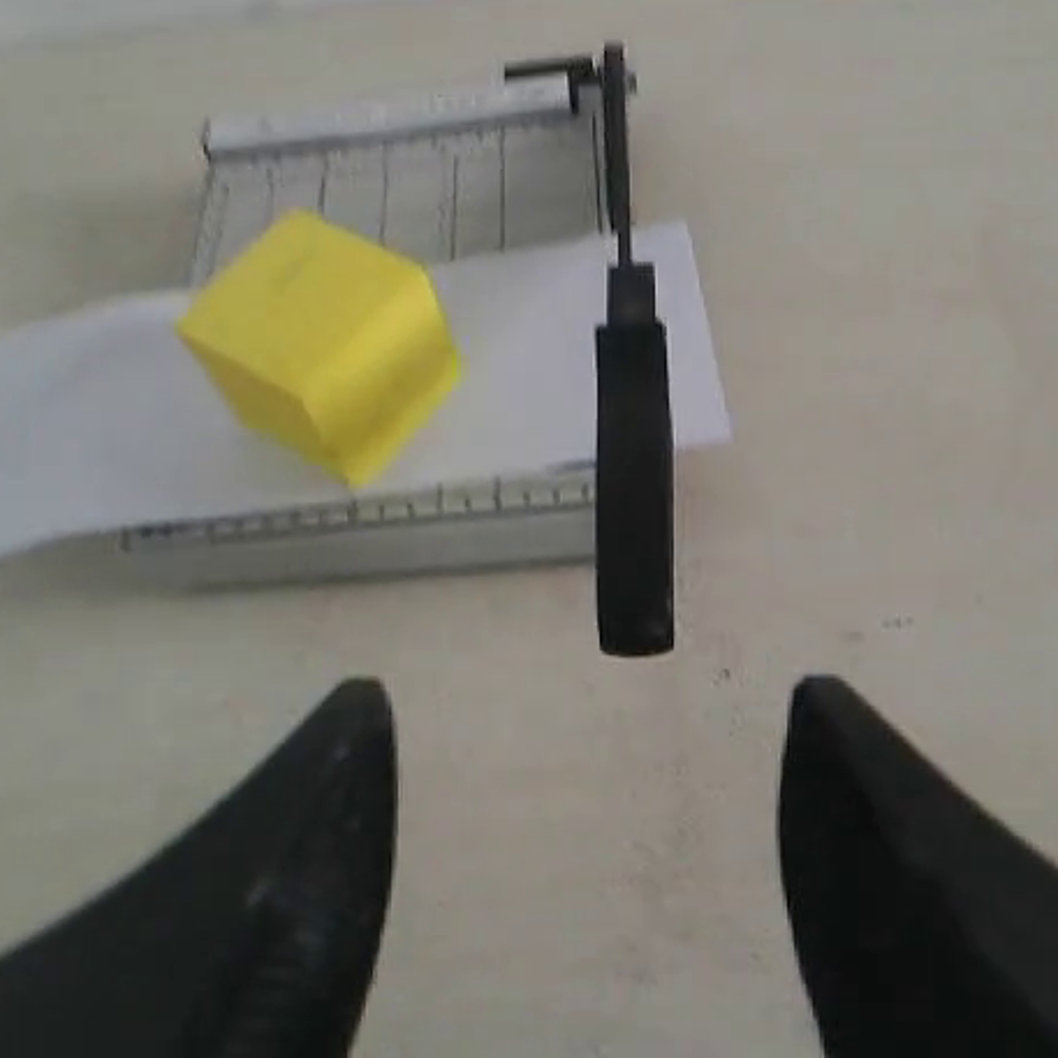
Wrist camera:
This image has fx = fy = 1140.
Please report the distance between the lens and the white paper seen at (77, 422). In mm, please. 426 mm
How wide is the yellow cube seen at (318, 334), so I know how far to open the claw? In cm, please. 8.2 cm
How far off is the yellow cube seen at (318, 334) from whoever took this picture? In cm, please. 35.7 cm
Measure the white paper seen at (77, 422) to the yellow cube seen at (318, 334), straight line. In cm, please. 12.8 cm
